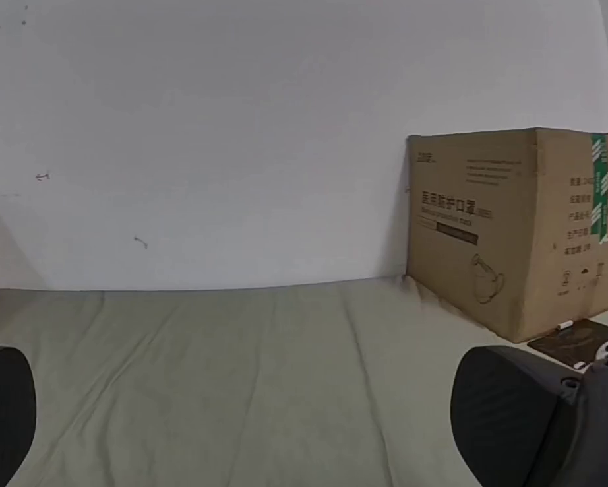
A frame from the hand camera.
From the lens, the spot at [138, 133] is about 41.6 inches away.
From where the picture was taken, the spot at [516, 63] is about 53.2 inches away.
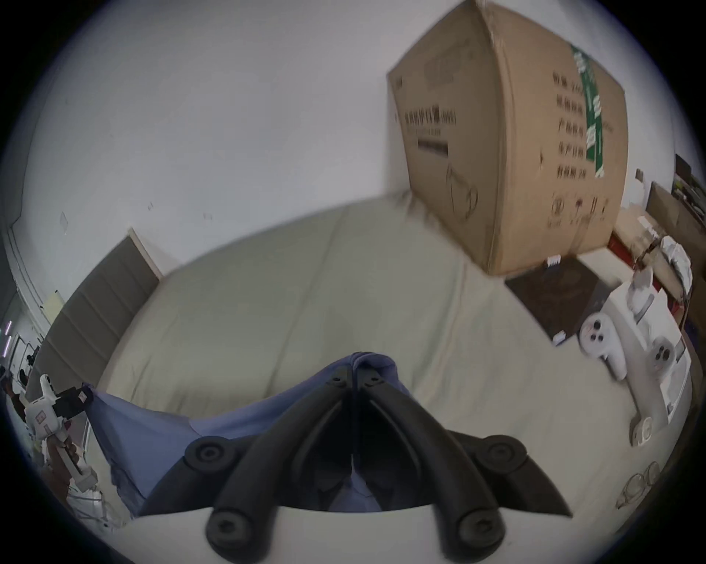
From the lens, the spot at [421, 208] is about 25.5 inches away.
From where the picture was taken, the spot at [359, 336] is about 13.1 inches away.
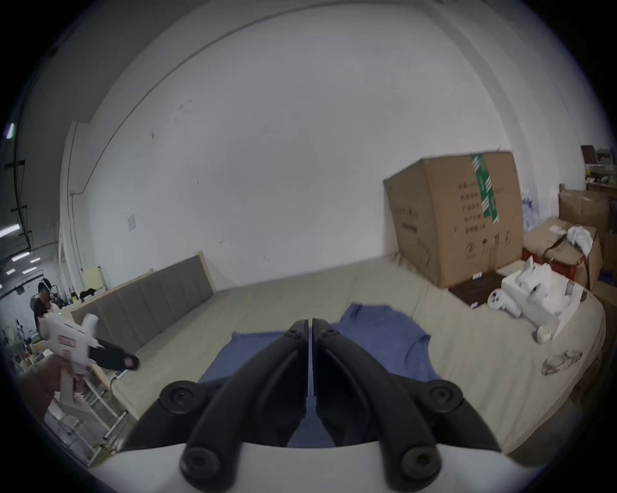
From the lens, the spot at [362, 237] is about 46.6 inches away.
From where the picture was taken, the spot at [312, 119] is about 41.8 inches away.
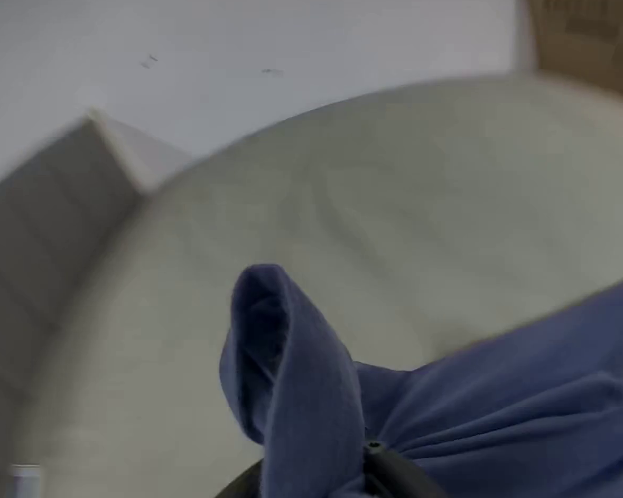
From the lens, the spot at [558, 364] is about 4.8 inches away.
From where the picture was taken, the spot at [314, 280] is about 11.3 inches away.
